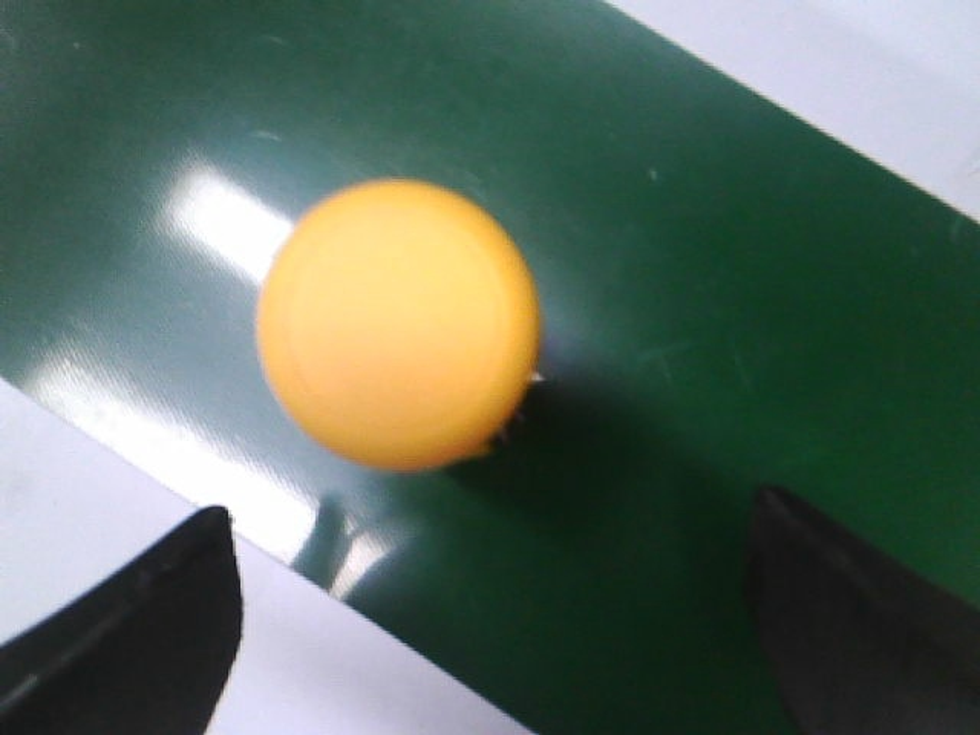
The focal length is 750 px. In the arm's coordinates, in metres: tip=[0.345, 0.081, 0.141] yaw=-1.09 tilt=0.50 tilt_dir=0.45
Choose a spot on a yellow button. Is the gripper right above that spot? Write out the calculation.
Yellow button: at (400, 320)
Going straight down, the gripper lands at: (499, 526)
Error right in the image ≈ -0.012 m
Error up in the image ≈ 0.030 m
Image right, in the arm's axes = (cos(yaw), sin(yaw)) = (cos(-1.09), sin(-1.09)) = (0.462, -0.887)
Image up, in the arm's axes = (-sin(yaw), cos(yaw)) = (0.887, 0.462)
Move = error right × image right + error up × image up = -0.012 × (0.462, -0.887) + 0.030 × (0.887, 0.462) = (0.021, 0.025) m
Target = tip + move = (0.345, 0.081) + (0.021, 0.025) = (0.366, 0.106) m
Length of the move = √(0.021² + 0.025²) = 0.033 m
Lined up (within 0.02 m)? 0.033 ≥ 0.02, so no
